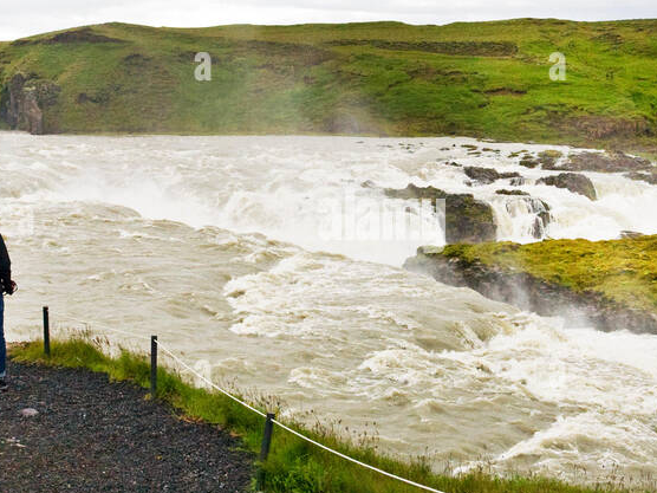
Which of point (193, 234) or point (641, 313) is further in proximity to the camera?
point (193, 234)

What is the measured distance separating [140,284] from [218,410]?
19.8 m

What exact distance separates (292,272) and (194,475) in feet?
82.8

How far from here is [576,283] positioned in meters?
31.3

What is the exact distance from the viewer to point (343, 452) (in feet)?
42.7

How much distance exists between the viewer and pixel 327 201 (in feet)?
165

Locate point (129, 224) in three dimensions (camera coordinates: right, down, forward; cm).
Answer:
(-1032, -114, 5056)

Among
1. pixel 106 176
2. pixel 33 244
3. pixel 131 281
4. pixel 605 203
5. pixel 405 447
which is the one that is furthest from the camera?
pixel 106 176

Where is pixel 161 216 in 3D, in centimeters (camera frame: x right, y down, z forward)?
(-941, -164, 5488)

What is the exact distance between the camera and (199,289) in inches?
1340

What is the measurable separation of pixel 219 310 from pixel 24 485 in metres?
18.4

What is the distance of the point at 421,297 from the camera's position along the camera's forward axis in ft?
105

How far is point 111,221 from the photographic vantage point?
2008 inches

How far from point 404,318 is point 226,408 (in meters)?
14.3

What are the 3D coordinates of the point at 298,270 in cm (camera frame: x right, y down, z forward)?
(-118, 96, 3827)

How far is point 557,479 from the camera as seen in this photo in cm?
1535

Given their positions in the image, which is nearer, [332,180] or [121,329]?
[121,329]

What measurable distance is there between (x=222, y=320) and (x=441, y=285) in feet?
29.5

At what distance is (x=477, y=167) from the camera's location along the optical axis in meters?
60.8

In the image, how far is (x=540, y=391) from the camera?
22.4 m

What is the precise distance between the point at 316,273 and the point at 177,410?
21683mm

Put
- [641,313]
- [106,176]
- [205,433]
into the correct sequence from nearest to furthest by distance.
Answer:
[205,433] < [641,313] < [106,176]

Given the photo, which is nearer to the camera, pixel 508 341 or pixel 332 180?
pixel 508 341
